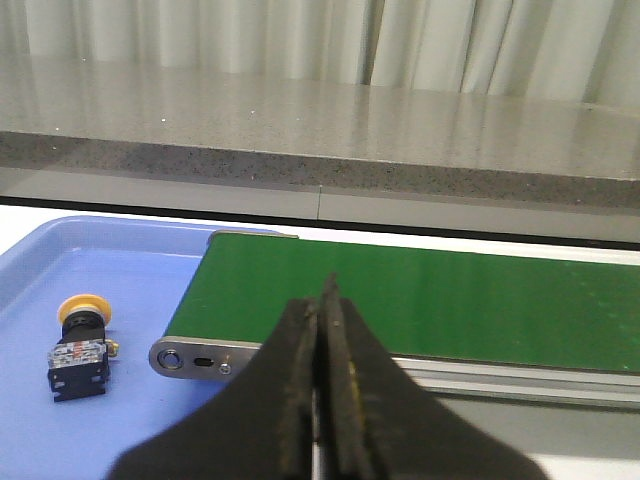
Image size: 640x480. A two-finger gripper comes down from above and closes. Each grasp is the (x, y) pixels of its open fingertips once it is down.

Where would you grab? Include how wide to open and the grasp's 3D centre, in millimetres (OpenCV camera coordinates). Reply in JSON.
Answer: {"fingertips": [[34, 338], [130, 331]], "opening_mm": 69, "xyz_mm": [-186, 91, 387]}

